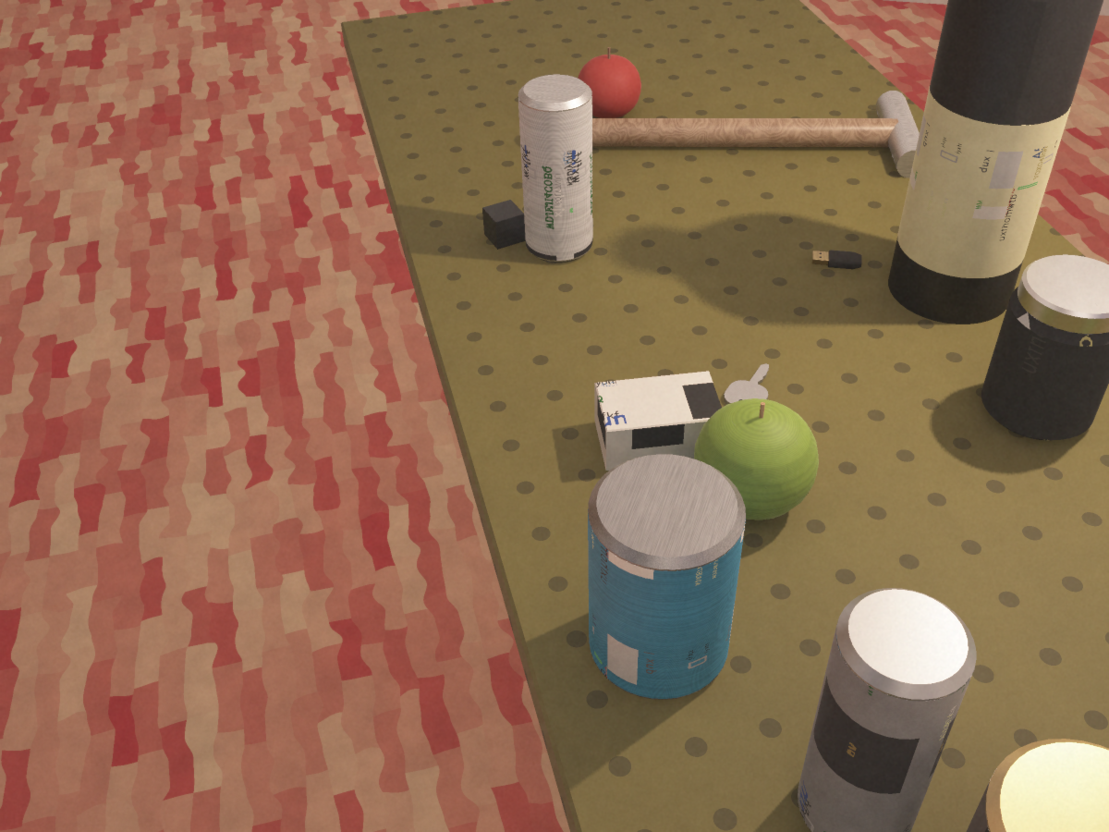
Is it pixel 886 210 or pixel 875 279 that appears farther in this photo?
pixel 886 210

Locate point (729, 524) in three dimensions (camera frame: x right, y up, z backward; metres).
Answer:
(0.080, -0.050, -0.504)

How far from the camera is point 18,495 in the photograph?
1.844 meters

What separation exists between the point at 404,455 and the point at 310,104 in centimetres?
138.7

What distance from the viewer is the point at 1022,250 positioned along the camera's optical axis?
76.0cm

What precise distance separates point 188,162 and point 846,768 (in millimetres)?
2552

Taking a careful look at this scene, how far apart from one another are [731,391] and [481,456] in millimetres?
174

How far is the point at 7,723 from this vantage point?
1.516 metres

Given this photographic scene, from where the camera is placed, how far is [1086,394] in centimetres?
66.4

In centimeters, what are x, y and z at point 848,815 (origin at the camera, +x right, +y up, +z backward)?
(12.7, -17.3, -47.5)

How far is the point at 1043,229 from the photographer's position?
0.875m

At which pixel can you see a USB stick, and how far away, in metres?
(837, 259), 0.839 metres

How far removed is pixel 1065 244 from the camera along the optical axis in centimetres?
85.9

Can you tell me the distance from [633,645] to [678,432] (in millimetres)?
175

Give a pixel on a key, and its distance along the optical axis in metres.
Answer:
[748,387], 0.737 metres

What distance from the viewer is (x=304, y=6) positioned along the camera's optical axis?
11.084 ft

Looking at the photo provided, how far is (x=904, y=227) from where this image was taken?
30.75 inches

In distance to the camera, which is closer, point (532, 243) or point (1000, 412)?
point (1000, 412)

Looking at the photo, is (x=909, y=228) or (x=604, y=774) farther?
(x=909, y=228)
